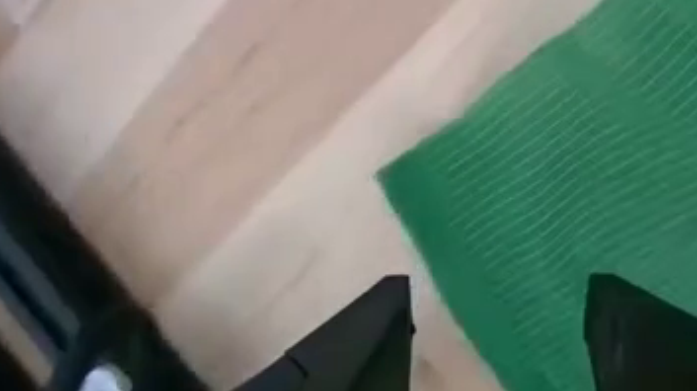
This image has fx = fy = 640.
Guess how far pixel (42, 192) is from the lens.
(1) 11.3 cm
(2) 20.4 cm
Answer:
2
Guess how far pixel (180, 368) is from the lens.
(1) 37.3 cm
(2) 19.5 cm
Answer:
2
Guess how far pixel (190, 180) is from the lens.
(1) 28.9 cm
(2) 45.1 cm
(3) 18.5 cm
Answer:
3
Guess how far pixel (370, 16) is from the lens.
(1) 15.8 cm
(2) 32.6 cm
(3) 22.7 cm
Answer:
1
Guess how far pixel (498, 277) is from the lens.
(1) 15.4 cm
(2) 7.9 cm
(3) 4.1 cm
Answer:
1
Guess how far pixel (603, 224) is from the lens.
(1) 31.2 cm
(2) 14.2 cm
Answer:
2
